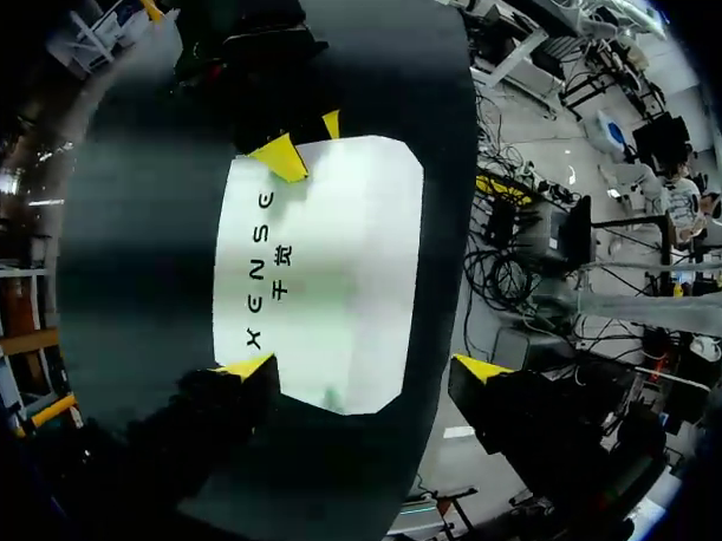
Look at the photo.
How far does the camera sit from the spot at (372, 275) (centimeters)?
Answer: 16.2 centimeters
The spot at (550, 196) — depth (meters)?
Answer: 1.076 meters
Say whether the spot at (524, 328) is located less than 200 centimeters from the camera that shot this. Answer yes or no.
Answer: Yes
